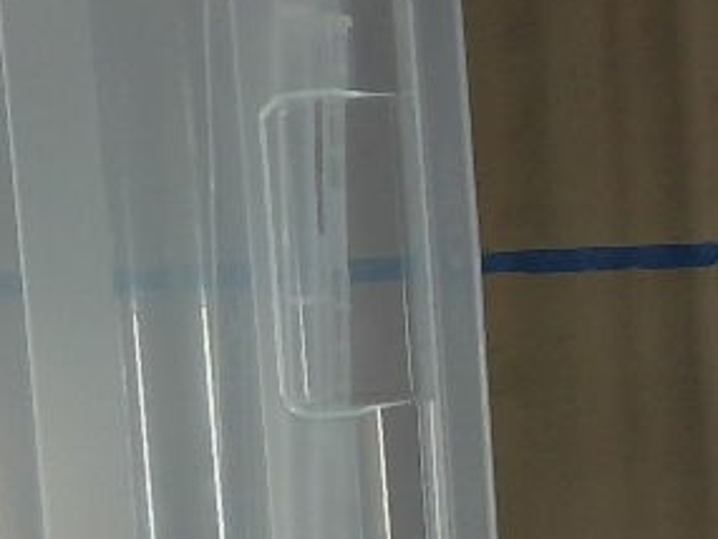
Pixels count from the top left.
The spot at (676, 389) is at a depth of 19.5 in.
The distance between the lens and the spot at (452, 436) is 12.4 in.
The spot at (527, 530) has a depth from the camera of 19.5 in.
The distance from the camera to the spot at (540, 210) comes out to 19.4 in.
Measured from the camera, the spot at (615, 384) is 19.5 in away.
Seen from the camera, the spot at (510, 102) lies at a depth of 19.3 in.
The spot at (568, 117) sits 19.3 in from the camera.
